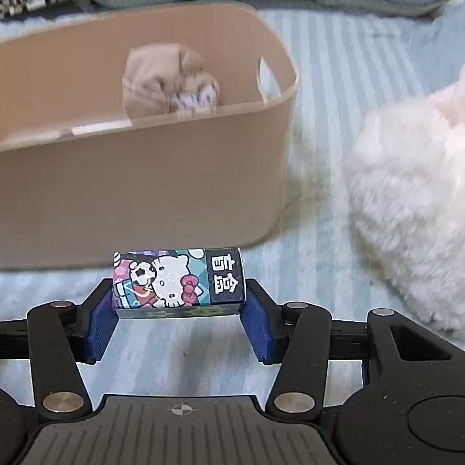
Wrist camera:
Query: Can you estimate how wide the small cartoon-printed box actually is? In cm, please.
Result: 2.3 cm
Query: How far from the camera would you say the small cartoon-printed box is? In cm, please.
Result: 12.7 cm
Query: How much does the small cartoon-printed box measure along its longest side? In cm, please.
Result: 4.4 cm
